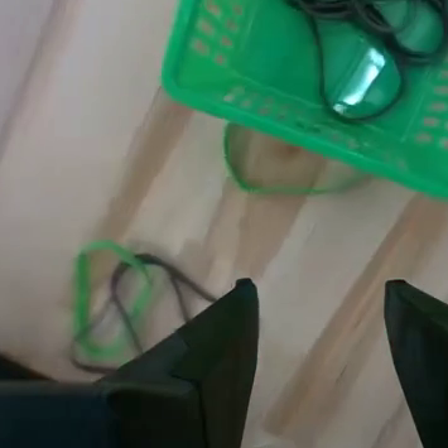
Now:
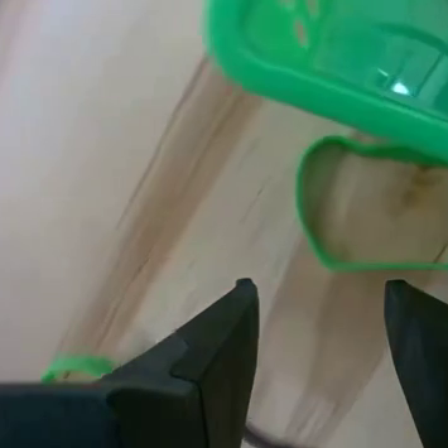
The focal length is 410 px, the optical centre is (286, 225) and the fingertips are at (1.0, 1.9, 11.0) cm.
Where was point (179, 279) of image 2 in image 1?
[159, 201]
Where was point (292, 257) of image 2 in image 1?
[223, 184]
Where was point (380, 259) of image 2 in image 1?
[276, 187]
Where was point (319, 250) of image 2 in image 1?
[239, 181]
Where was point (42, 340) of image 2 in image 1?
[75, 234]
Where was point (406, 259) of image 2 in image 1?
[292, 187]
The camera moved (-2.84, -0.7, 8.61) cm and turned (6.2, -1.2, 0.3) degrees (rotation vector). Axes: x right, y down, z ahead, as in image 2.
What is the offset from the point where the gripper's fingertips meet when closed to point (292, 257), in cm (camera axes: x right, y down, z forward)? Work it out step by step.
Same point in image 1: (223, 184)
Lens distortion: small
With the camera's turn undone = (223, 184) rotated by (-6.2, 1.2, -0.3) degrees = (232, 229)
Disparity in x = 232 - 292 = -60 px
Pixels from centre = 232 - 286 = -54 px
Depth = (focal length * move right - pixels from centre * move ahead) / disparity = (410 * (-2.84) - (-54) * 8.61) / (-60) = (-1164.4 - (-464.94)) / (-60) = -699.46 / (-60) = 11.7 cm
Right of the camera = (x - centre x) * depth / focal length = (292 - 286) * 11.7 / 410 = 0.2 cm
Down from the camera = (y - centre y) * depth / focal length = (257 - 225) * 11.7 / 410 = 0.9 cm
Offset = (right, down, depth) - fingertips = (0.2, 0.9, 11.7) - (1.0, 1.9, 11.0) = (-0.8, -1.0, 0.7) cm
Is that point where the fingertips would close? maybe
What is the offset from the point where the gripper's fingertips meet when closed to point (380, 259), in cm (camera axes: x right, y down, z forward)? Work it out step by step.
Same point in image 1: (276, 187)
Lens distortion: small
With the camera's turn undone = (276, 187) rotated by (-6.2, 1.2, -0.3) degrees = (285, 232)
Disparity in x = 285 - 380 = -95 px
Pixels from centre = 285 - 286 = -1 px
Depth = (focal length * move right - pixels from centre * move ahead) / disparity = (410 * (-2.84) - (-1) * 8.61) / (-95) = (-1164.4 - (-8.61)) / (-95) = -1155.79 / (-95) = 12.2 cm
Right of the camera = (x - centre x) * depth / focal length = (380 - 286) * 12.2 / 410 = 2.8 cm
Down from the camera = (y - centre y) * depth / focal length = (259 - 225) * 12.2 / 410 = 1.0 cm
Offset = (right, down, depth) - fingertips = (2.8, 1.0, 12.2) - (1.0, 1.9, 11.0) = (1.8, -0.9, 1.2) cm
Is that point where the fingertips would close? maybe
